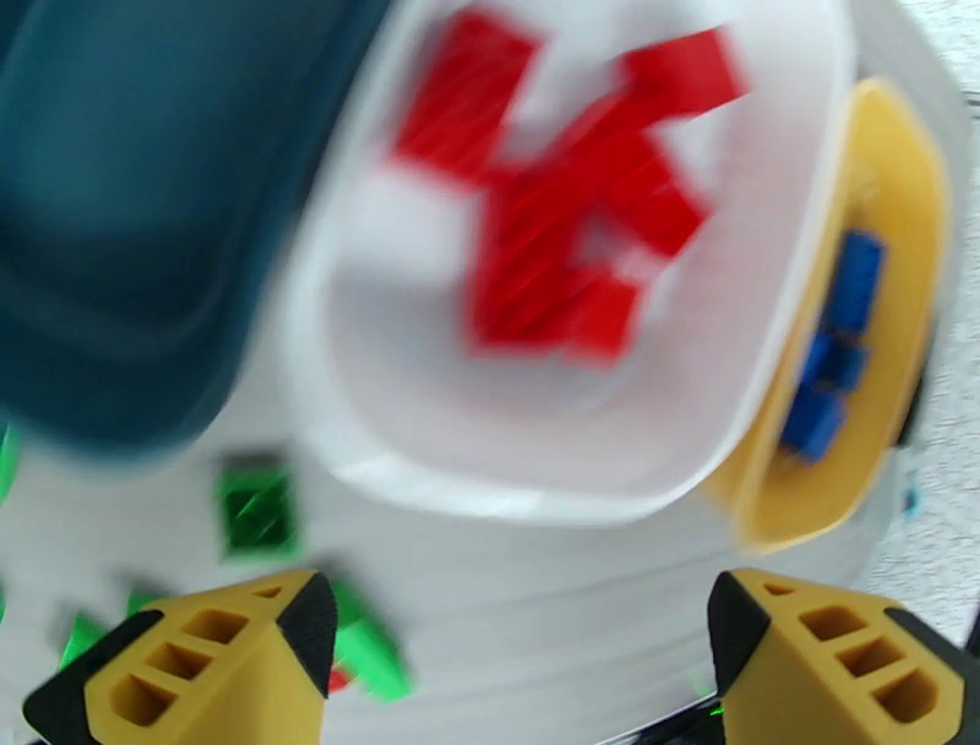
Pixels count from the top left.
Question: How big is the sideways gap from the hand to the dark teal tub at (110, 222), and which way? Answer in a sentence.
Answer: I'd say 13.3 cm to the left.

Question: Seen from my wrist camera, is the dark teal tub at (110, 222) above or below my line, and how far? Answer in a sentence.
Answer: You need 6.8 cm up.

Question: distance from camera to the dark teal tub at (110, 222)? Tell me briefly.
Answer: Maybe 12.6 cm.

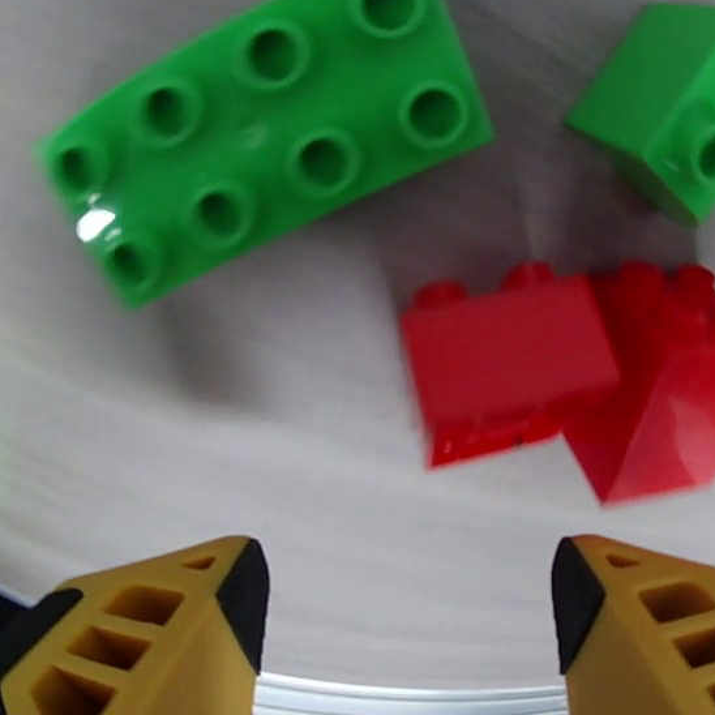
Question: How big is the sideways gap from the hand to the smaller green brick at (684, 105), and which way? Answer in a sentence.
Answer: I'd say 4.2 cm to the right.

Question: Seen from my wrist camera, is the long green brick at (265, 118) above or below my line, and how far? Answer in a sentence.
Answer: You need 7.5 cm up.

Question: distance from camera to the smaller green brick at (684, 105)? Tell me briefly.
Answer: Maybe 6.9 cm.

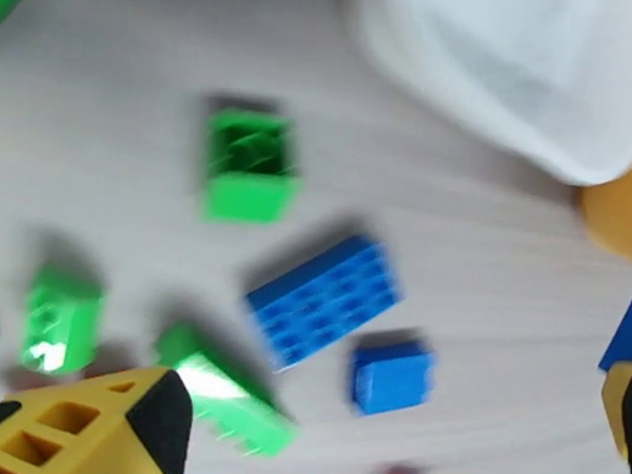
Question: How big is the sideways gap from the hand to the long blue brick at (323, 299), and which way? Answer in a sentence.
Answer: I'd say 2.9 cm to the left.

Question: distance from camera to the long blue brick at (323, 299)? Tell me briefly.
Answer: Maybe 20.8 cm.

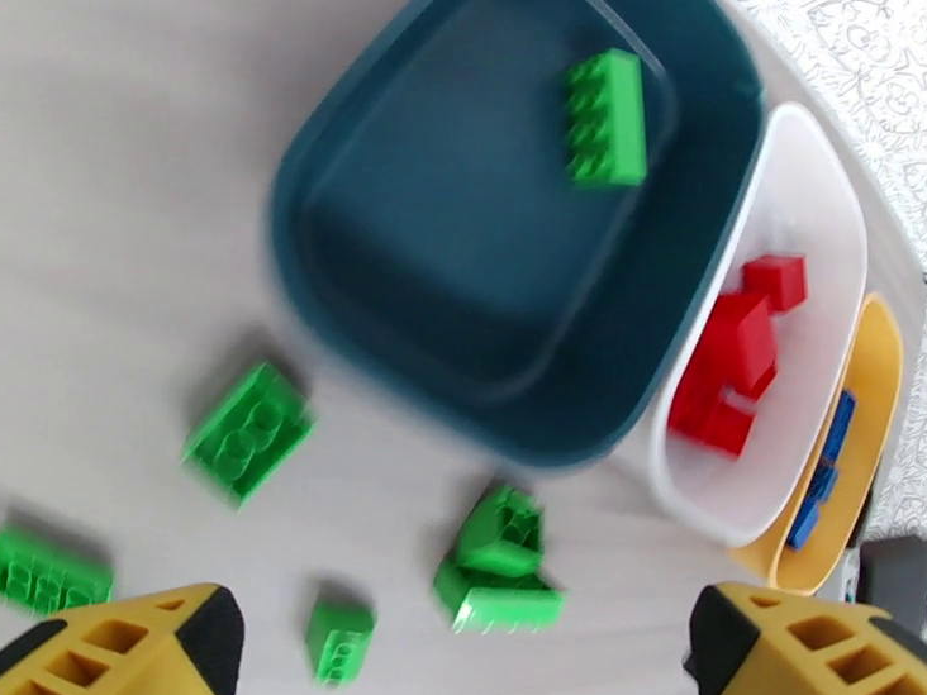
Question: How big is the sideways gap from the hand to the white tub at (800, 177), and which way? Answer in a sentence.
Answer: I'd say 23.1 cm to the right.

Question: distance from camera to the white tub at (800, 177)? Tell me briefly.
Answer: Maybe 27.0 cm.

